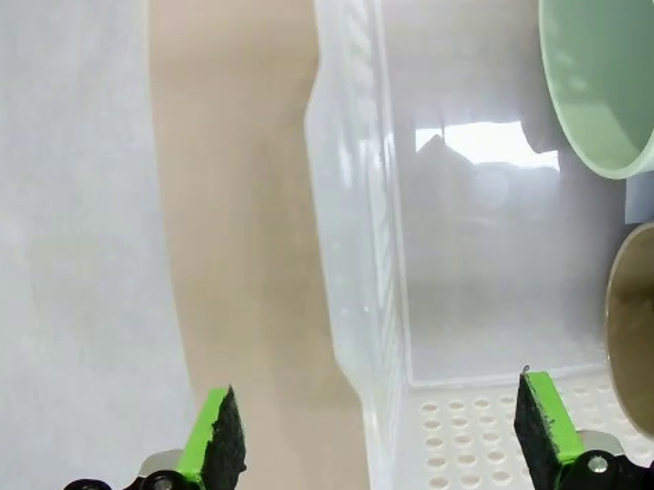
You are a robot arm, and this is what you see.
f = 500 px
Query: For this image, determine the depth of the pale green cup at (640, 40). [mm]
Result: 180 mm
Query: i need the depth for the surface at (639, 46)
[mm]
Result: 181 mm
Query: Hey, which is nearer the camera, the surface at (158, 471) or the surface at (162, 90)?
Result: the surface at (158, 471)
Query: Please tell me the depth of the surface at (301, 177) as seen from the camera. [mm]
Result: 217 mm
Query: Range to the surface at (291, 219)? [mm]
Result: 222 mm
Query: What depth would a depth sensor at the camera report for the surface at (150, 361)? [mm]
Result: 753 mm
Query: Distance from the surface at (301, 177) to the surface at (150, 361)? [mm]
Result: 637 mm
